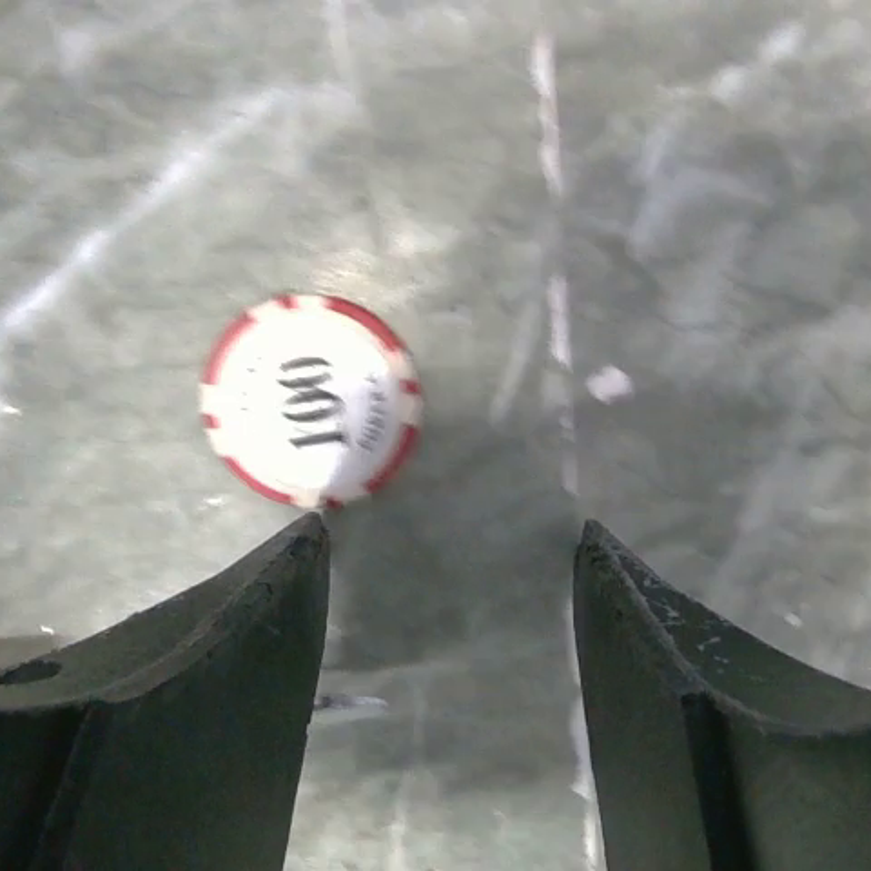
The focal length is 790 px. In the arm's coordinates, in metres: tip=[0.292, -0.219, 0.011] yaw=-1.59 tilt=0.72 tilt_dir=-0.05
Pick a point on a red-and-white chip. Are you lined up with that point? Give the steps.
Red-and-white chip: pixel (307, 391)
Where the gripper would land, going straight down: (452, 527)
Gap right in the picture ≈ -0.028 m
Gap up in the picture ≈ 0.026 m
Picture right, in the arm's axes = (cos(yaw), sin(yaw)) = (cos(-1.59), sin(-1.59)) = (-0.019, -1.000)
Picture up, in the arm's axes = (-sin(yaw), cos(yaw)) = (1.000, -0.019)
Move = gap right * picture right + gap up * picture up = -0.028 * (-0.019, -1.000) + 0.026 * (1.000, -0.019) = (0.027, 0.028) m
Goal = tip + move = (0.292, -0.219) + (0.027, 0.028) = (0.319, -0.191) m
Length of the move = sqrt(0.027^2 + 0.028^2) = 0.039 m
Lined up (within 0.02 m)? 0.039 >= 0.02, so no
